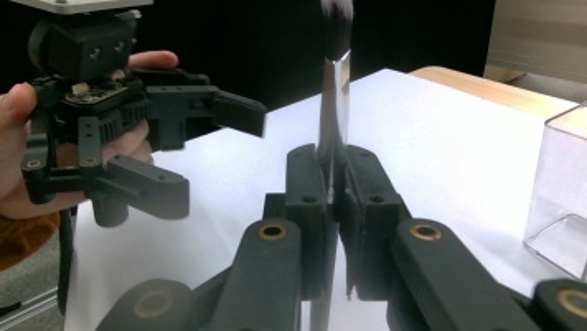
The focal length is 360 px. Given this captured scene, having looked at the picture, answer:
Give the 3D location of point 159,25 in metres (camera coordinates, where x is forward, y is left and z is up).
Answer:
(0.822, 0.312, 0.326)

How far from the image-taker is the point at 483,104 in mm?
441

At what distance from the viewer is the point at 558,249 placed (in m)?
0.234

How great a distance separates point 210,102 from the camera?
25.2cm

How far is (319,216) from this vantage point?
0.251 feet

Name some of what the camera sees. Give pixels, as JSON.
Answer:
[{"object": "slim makeup brush", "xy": [337, 55]}]

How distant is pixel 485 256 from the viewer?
259mm

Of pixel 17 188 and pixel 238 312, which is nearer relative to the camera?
pixel 238 312

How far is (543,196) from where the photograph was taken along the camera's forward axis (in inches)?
8.97

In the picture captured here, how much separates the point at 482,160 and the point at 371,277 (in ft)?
1.048

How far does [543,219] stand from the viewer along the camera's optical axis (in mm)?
235

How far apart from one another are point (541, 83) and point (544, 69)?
355 millimetres

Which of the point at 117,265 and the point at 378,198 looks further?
the point at 117,265

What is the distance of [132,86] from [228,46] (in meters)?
0.724

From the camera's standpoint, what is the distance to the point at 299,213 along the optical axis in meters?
0.077

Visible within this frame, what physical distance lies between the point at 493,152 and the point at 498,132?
0.041m

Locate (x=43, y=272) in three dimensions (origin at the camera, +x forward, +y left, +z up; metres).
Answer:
(1.273, 0.876, -0.376)

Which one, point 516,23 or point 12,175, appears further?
point 516,23
